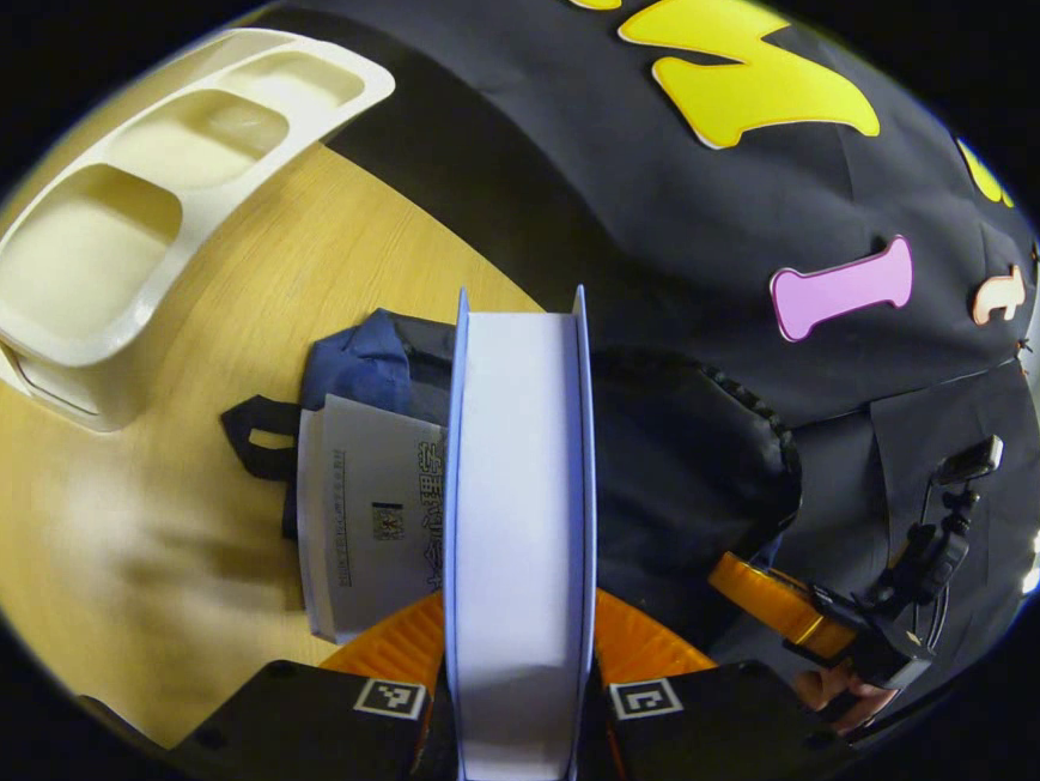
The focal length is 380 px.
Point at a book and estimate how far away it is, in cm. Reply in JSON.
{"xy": [521, 518], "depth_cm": 10.8}
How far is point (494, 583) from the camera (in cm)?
10.2
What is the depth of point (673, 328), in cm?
55.8
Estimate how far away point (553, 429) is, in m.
0.116
